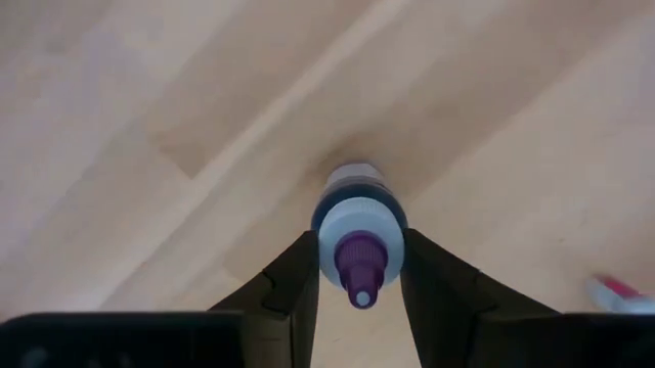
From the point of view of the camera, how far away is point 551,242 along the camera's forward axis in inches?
7.71

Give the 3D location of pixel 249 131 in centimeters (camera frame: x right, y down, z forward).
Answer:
(-4.6, -3.2, 18.8)

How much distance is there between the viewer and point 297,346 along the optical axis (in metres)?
0.065

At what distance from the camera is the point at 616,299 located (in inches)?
7.33

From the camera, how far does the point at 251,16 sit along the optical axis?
17.5 cm

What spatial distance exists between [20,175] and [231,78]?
0.144 meters

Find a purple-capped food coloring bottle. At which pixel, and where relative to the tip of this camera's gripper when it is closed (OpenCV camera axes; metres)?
[356, 242], offset (-0.003, -0.004, -0.018)

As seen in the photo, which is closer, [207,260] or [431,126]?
[431,126]

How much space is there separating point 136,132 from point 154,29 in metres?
0.058

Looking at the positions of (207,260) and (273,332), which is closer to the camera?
(273,332)

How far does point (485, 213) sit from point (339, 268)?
0.137 m

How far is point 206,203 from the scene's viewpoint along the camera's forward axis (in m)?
0.199

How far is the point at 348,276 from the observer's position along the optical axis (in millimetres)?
85

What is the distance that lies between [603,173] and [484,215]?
69 mm

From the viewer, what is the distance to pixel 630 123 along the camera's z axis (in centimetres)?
17.9

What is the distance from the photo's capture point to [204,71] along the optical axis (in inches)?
7.16

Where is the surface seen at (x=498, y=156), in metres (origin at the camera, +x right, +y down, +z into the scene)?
(0.095, -0.017, 0.186)
